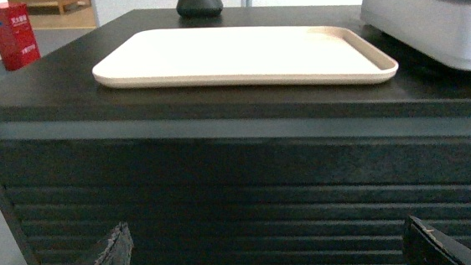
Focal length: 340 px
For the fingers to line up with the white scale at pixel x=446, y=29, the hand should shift 18 centimetres right.
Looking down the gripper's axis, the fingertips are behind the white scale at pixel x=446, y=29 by 24 centimetres.
